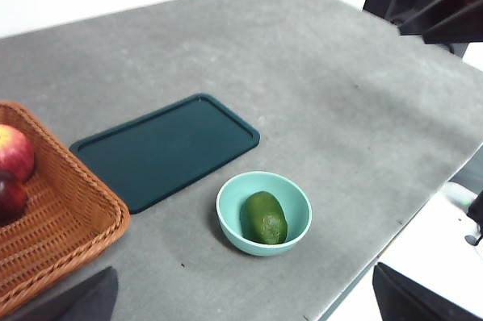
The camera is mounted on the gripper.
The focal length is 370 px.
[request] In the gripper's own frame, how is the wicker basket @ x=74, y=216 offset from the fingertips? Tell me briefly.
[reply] Move 21.7 centimetres left, 12.6 centimetres down and 31.5 centimetres forward.
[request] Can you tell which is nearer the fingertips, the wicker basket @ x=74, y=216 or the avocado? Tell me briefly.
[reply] the avocado
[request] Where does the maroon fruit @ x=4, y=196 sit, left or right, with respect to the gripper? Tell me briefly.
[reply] It's left for the maroon fruit @ x=4, y=196.
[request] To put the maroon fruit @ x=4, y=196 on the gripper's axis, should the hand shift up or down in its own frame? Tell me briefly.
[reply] The gripper should go down.
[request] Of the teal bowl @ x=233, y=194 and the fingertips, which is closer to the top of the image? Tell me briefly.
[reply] The teal bowl @ x=233, y=194 is closer to the top edge than the fingertips.
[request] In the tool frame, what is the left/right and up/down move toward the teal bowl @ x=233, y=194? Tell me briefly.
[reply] The gripper should go 1.9 centimetres left and 11.0 centimetres down.
